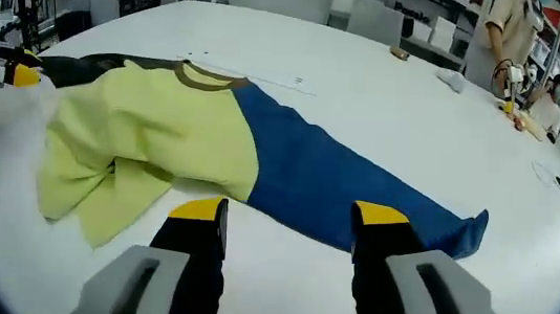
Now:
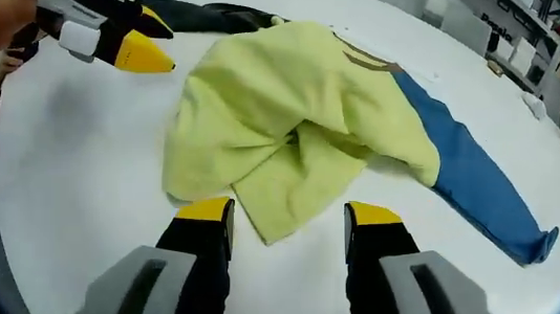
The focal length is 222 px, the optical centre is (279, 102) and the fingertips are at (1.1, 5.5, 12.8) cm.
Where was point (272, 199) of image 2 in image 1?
[96, 215]
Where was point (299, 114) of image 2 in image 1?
[101, 151]
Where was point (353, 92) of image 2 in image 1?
[149, 126]
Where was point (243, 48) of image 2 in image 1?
[71, 104]
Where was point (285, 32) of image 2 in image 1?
[97, 85]
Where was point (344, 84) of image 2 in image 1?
[137, 121]
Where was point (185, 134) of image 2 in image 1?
[43, 172]
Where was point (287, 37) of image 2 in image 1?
[97, 89]
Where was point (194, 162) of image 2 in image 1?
[50, 192]
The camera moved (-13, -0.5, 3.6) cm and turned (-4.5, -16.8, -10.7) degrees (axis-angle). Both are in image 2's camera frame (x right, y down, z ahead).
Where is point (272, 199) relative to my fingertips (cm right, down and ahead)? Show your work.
Match in image 1: (96, 215)
Lens distortion: too large to triangulate
Depth ≈ 14.0 cm
Right of the camera ≈ -0.5 cm
Down from the camera ≈ 6.5 cm
From the fingertips = (right, down, depth) - fingertips = (-0.5, 6.5, 14.0) - (1.1, 5.5, 12.8) = (-1.6, 1.0, 1.2) cm
Is that point where the fingertips would close? maybe
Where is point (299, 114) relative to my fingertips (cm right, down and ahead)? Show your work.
Match in image 1: (101, 151)
Lens distortion: too large to triangulate
Depth ≈ 16.0 cm
Right of the camera = (x - centre x) × depth / focal length = (299 - 279) × 16.0 / 222 = 1.4 cm
Down from the camera = (y - centre y) × depth / focal length = (114 - 102) × 16.0 / 222 = 0.9 cm
From the fingertips = (right, down, depth) - fingertips = (1.4, 0.9, 16.0) - (1.1, 5.5, 12.8) = (0.3, -4.6, 3.2) cm
Is that point where the fingertips would close? no
